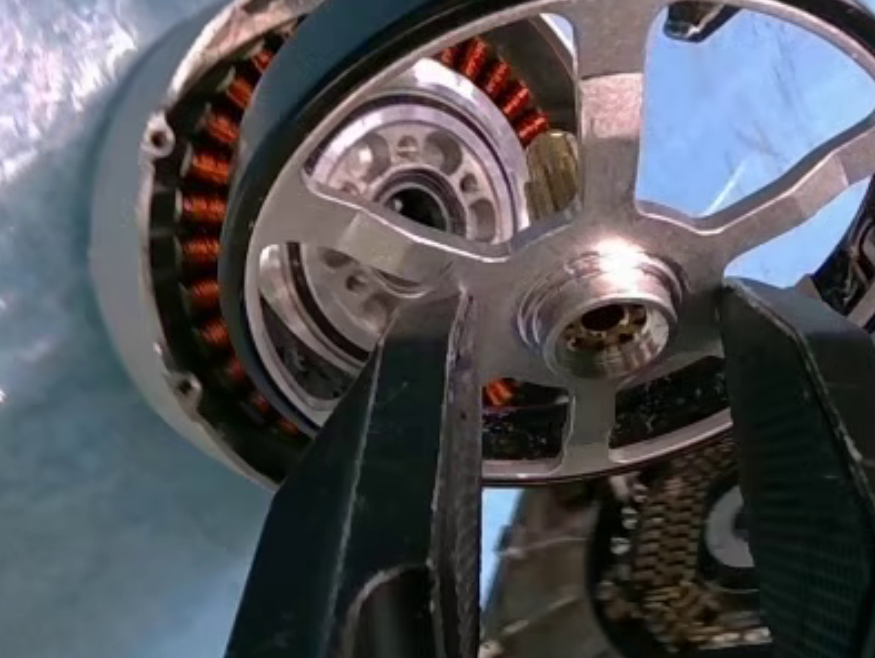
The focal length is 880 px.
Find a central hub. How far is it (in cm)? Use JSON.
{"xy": [596, 321], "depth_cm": 10.3}
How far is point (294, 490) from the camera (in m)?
0.068
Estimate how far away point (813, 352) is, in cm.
7.7
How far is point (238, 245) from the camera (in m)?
0.090
